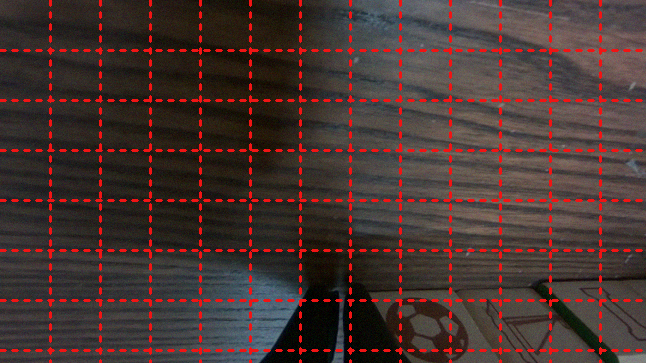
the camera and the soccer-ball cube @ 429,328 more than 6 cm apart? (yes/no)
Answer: yes
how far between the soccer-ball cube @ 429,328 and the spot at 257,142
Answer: I get 6.6 cm.
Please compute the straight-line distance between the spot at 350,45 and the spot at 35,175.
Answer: That's roughly 7.4 cm.
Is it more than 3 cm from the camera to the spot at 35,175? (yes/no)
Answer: yes
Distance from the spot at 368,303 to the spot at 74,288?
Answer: Just about 7.5 cm.
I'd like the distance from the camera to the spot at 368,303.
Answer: That's 7.8 cm.
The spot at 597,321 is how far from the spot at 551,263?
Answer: Estimated: 1.9 cm.
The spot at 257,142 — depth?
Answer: Its depth is about 7.8 cm.
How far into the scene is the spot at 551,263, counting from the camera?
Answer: About 10.7 cm from the camera.
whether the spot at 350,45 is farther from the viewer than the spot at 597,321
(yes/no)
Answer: no
